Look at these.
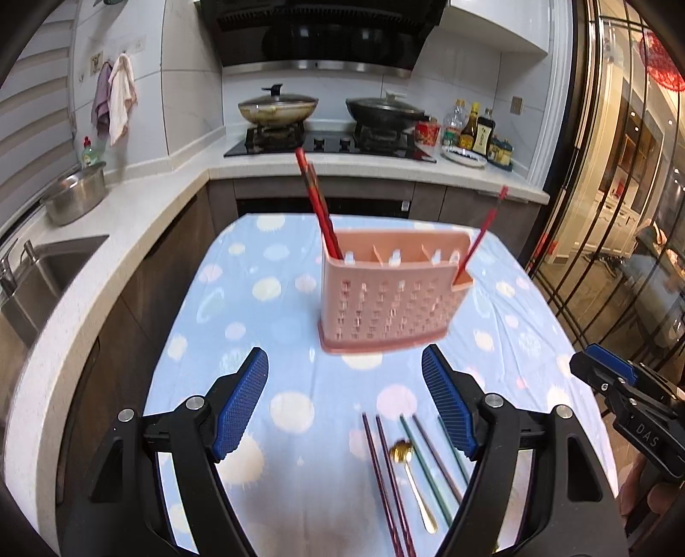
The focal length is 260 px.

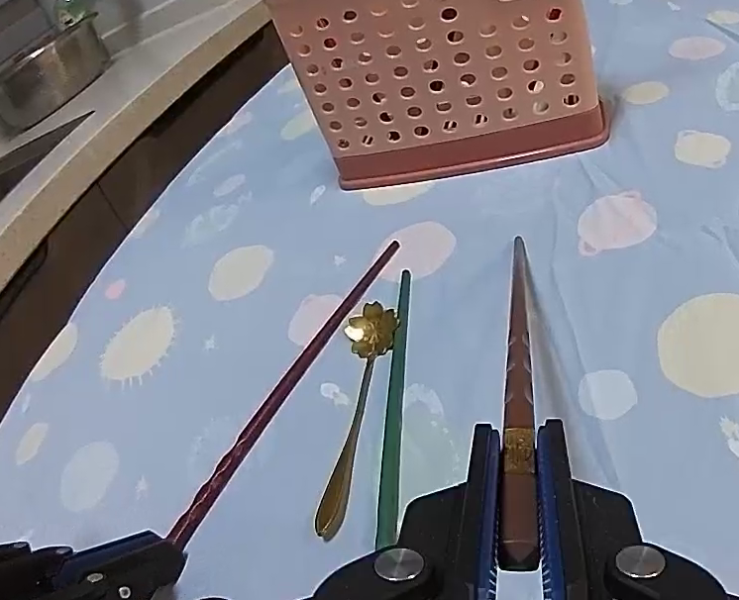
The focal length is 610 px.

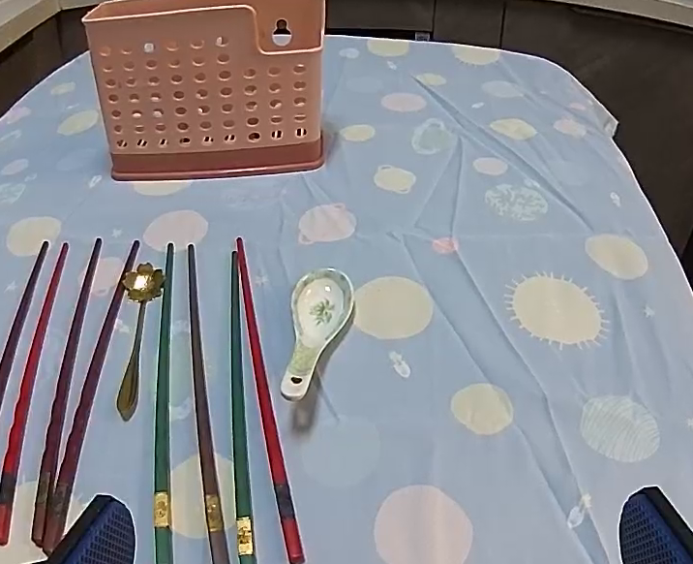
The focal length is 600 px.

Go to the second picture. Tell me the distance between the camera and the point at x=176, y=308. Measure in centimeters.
39.7 cm.
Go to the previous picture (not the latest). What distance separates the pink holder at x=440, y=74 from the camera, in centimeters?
34.1 cm.
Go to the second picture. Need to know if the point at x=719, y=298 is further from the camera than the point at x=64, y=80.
No.
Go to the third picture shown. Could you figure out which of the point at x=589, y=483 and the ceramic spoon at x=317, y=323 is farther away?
The ceramic spoon at x=317, y=323.
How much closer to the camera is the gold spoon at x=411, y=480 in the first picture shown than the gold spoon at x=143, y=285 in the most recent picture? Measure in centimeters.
16.3 cm.
